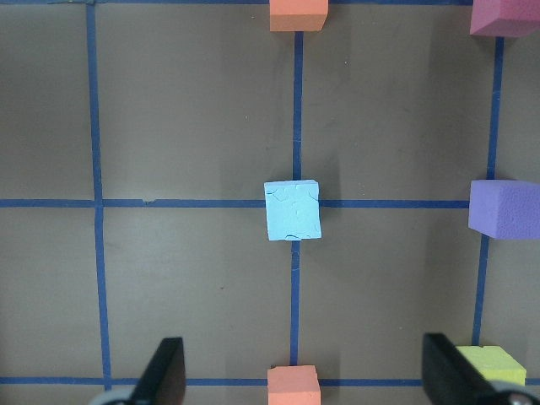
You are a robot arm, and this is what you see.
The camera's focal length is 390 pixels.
The picture puts point (208, 209) at a depth of 48.5 centimeters.
Point (2, 358) appears at a camera distance of 51.3 centimeters.
The z-distance from the camera to point (398, 304) is 50.3 centimeters.
From the lens, point (29, 335) is about 50.8 centimeters away.
Point (283, 191) sits 42.0 centimeters from the camera.
The range from the camera to point (82, 161) is 47.7 centimeters.
